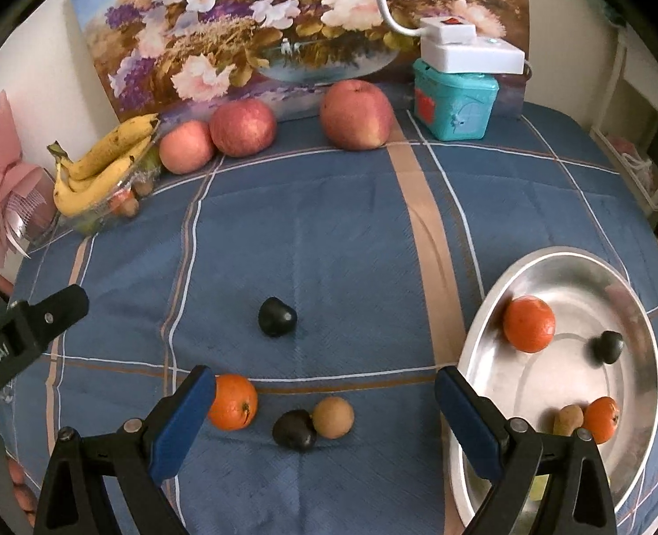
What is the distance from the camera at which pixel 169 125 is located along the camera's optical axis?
286 millimetres

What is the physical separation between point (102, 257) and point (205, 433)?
25.3cm

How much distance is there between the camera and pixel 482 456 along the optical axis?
5.8cm

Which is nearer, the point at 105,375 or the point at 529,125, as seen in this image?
the point at 105,375

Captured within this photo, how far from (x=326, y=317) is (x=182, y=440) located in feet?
0.41

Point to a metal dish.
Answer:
(563, 262)

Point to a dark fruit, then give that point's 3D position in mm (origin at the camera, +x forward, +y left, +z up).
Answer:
[295, 430], at (130, 19, -90)

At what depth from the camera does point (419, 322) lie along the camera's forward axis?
0.546ft

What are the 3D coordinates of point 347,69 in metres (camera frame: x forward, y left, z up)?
(0.259, -0.023, 0.236)

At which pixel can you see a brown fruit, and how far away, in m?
[333, 417], 0.128 m

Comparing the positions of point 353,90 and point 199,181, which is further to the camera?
point 199,181

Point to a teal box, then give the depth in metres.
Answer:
[454, 100], 0.210 metres

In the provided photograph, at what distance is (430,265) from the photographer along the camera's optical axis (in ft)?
0.59

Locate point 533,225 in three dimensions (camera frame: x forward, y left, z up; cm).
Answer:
(18.6, -17.8, 4.1)

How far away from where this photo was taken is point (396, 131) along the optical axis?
0.27 m

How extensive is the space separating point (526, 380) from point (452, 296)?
83mm

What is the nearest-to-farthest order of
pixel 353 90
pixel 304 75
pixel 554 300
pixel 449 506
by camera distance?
1. pixel 449 506
2. pixel 554 300
3. pixel 353 90
4. pixel 304 75

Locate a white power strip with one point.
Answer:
(471, 52)

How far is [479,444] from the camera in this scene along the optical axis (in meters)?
0.06

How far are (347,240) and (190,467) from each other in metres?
0.20

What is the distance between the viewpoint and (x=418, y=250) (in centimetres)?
18.8

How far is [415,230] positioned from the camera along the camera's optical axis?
195 mm

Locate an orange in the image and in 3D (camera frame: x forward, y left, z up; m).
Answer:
(232, 402), at (0.133, 0.055, -0.075)
